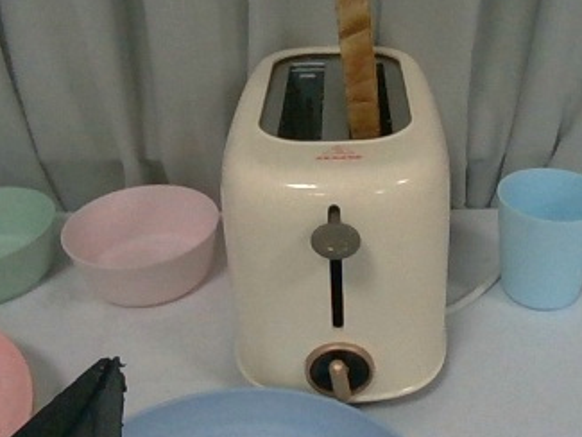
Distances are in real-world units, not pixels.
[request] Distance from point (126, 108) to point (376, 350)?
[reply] 0.289 metres
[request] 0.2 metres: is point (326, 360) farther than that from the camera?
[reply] yes
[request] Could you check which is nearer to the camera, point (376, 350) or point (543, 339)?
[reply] point (376, 350)
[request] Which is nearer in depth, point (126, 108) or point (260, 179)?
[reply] point (260, 179)
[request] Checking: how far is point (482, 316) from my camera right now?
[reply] 0.501 metres
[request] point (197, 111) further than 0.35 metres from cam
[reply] yes
